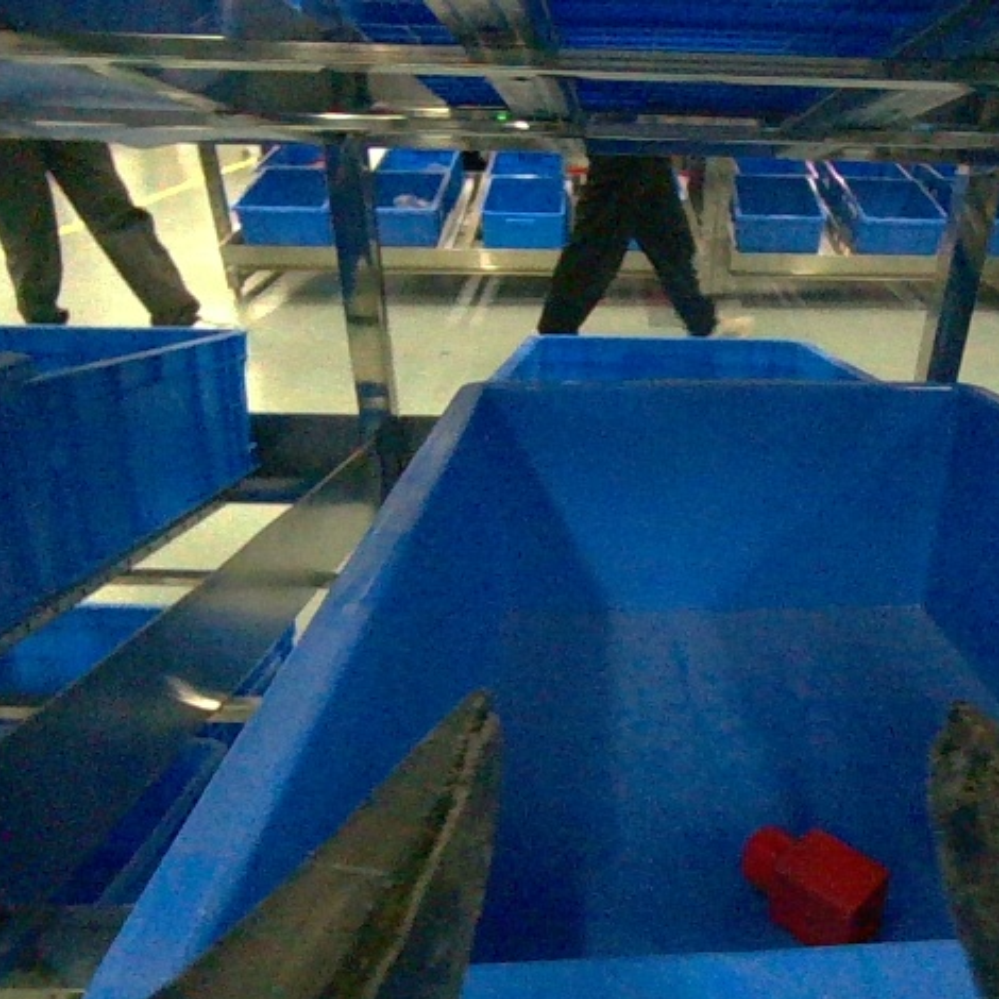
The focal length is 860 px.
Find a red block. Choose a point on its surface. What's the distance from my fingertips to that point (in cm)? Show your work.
Where the fingertips would meet: pixel (703, 722), depth ~ 10.1 cm
Red block: pixel (817, 885), depth ~ 34.0 cm
Forward = object depth - fingertip depth = 34.0 - 10.1 = 23.9 cm
Right of the fingertips ~ 6.7 cm
Down from the fingertips ~ 12.0 cm
Total distance = sqrt(forward**2 + right**2 + down**2) = sqrt(23.9**2 + 6.7**2 + 12.0**2) = 27.6 cm
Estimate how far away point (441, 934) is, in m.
0.079
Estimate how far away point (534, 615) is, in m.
0.611
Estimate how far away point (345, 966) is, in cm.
6.1
